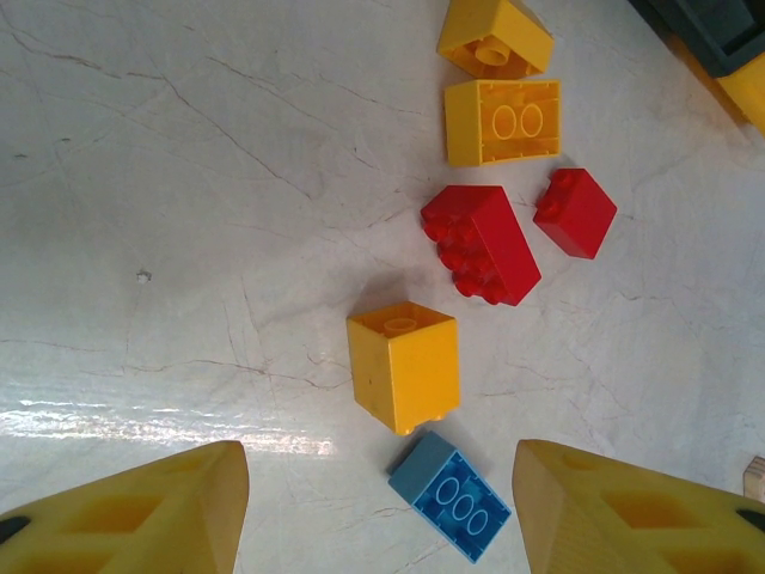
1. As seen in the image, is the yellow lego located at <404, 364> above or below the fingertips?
Above
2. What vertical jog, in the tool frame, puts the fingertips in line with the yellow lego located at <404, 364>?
Down: 0.027 m
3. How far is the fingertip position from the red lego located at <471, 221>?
About 0.109 m
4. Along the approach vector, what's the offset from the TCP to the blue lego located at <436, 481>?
About 0.082 m
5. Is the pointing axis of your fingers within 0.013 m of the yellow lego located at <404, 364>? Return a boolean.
False
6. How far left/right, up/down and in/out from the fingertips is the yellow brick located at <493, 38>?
Right: 0.043 m, up: 0.080 m and forward: 0.129 m
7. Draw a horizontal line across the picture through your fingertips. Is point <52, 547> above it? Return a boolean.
False
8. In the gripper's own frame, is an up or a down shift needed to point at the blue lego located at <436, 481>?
Down
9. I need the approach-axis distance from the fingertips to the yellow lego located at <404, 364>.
About 0.073 m
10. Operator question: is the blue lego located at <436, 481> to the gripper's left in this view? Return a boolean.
False
